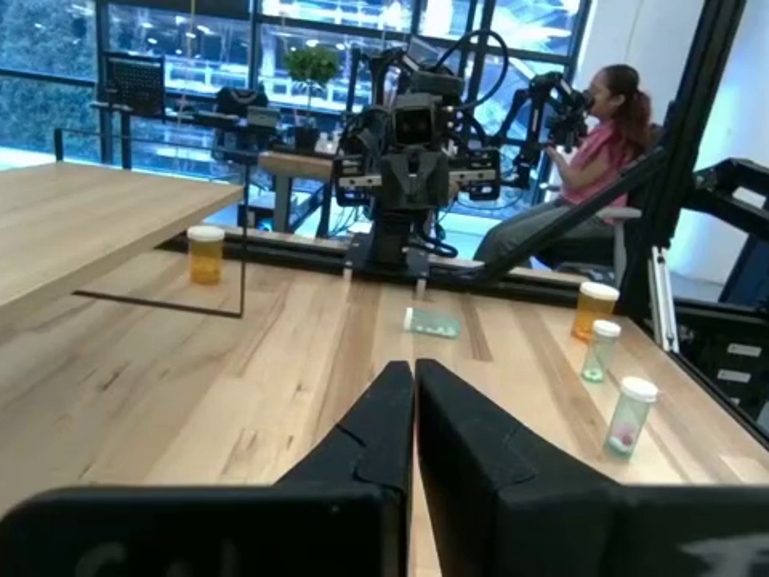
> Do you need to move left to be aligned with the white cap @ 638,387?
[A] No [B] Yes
A
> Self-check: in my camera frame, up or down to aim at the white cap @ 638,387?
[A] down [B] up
A
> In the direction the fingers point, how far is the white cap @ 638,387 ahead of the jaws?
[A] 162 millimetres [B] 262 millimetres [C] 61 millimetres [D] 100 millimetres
B
